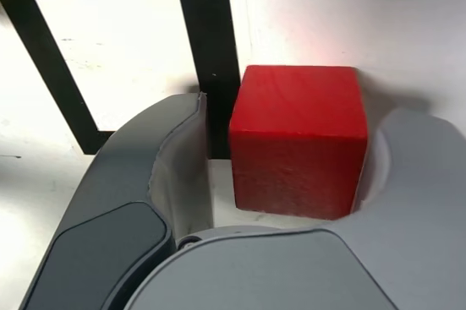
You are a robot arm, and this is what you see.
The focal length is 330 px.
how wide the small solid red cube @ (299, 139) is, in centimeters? About 3.9 centimeters.
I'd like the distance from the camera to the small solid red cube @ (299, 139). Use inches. About 3.8 inches.
